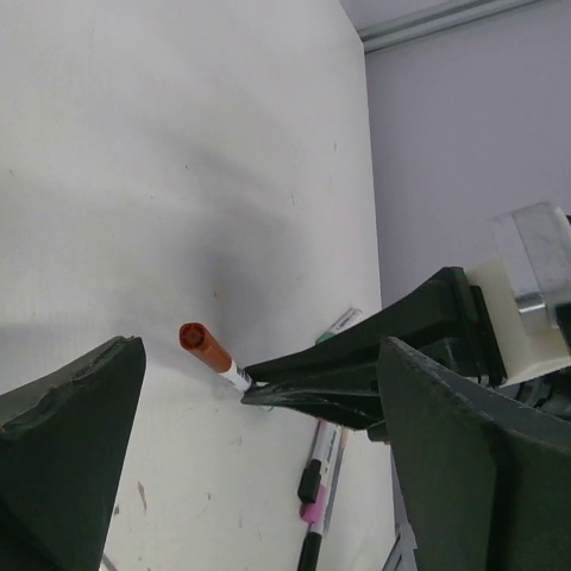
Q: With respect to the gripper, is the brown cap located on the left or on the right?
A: left
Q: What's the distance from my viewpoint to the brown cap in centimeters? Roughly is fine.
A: approx. 19 centimeters
